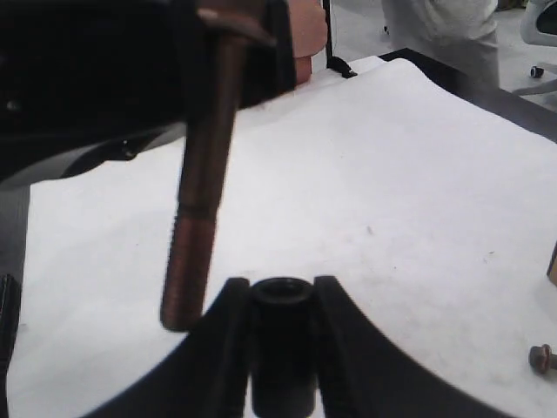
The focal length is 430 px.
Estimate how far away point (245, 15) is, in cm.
8.6
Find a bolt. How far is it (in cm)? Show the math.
Pixel: (542, 360)
Edges: (543, 345), (543, 374)
Size in the image = 374 - 345 = 29 px
Real size: about 1.9 cm
Depth = focal length * real size / size in the image = 430 * 1.9 / 29 = 28.2 cm
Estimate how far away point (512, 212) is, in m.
0.421
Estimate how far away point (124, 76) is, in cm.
8.8
